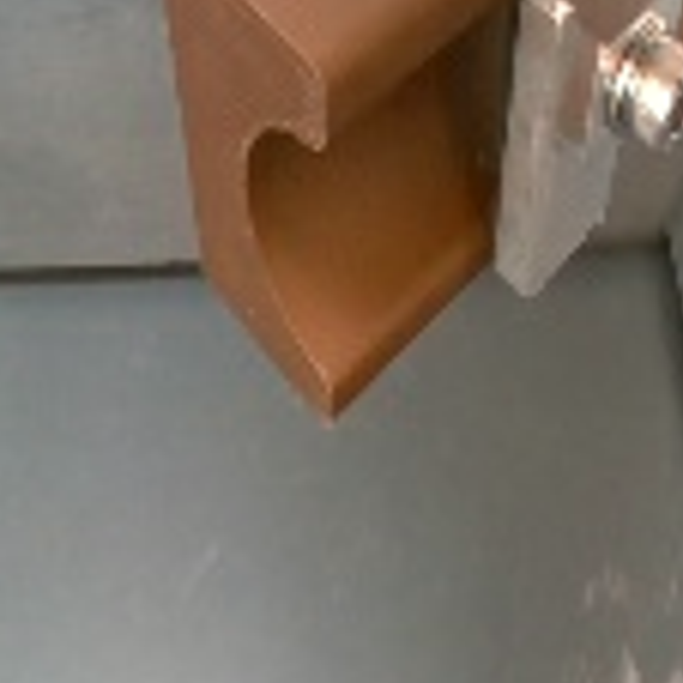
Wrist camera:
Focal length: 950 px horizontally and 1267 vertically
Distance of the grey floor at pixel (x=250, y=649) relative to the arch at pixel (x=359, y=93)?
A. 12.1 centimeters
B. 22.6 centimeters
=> B
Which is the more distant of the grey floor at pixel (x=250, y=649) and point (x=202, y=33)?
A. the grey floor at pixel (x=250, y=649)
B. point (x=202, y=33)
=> A
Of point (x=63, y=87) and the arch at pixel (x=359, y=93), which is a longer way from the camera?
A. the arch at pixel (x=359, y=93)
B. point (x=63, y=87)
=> B
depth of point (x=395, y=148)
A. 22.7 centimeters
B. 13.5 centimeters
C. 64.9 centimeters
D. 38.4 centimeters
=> B
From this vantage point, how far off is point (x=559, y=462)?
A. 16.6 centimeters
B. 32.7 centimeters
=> B
